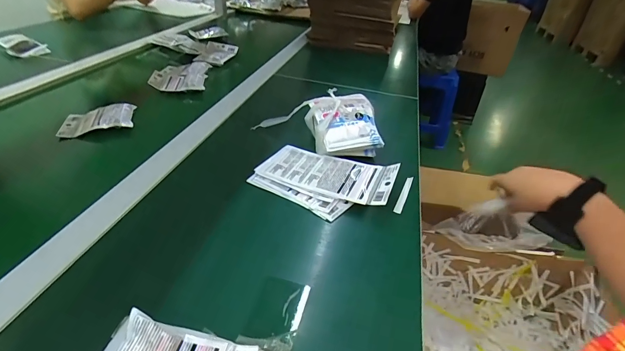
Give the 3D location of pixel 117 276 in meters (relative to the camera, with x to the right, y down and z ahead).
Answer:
(-0.351, 0.183, 0.605)

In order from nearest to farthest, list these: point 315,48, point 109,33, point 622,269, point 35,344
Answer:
point 622,269 → point 35,344 → point 315,48 → point 109,33

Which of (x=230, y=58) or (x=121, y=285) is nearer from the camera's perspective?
(x=121, y=285)

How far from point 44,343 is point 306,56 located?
3.202 feet

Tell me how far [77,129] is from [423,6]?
159.8cm

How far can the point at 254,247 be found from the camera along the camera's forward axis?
2.046 feet

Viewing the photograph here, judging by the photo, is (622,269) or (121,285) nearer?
(622,269)

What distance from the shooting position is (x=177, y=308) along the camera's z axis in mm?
624

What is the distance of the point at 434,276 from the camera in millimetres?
1018

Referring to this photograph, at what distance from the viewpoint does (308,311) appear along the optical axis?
387 millimetres

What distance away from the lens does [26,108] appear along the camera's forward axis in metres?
1.46

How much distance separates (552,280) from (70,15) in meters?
1.76

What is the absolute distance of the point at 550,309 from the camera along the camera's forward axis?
996 millimetres

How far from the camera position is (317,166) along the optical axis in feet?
1.86

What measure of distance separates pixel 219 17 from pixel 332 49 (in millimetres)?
559

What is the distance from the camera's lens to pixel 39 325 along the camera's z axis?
0.55 m

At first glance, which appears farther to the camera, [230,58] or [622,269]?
[230,58]

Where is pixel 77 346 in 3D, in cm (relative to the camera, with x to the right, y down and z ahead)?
(-39.9, 29.1, 56.9)

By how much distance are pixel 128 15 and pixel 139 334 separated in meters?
1.39

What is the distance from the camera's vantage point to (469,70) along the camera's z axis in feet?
7.34

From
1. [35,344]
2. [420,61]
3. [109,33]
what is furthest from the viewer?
[420,61]

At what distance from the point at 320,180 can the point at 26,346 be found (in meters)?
0.54

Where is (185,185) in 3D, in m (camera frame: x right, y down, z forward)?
(-0.228, 0.018, 0.601)
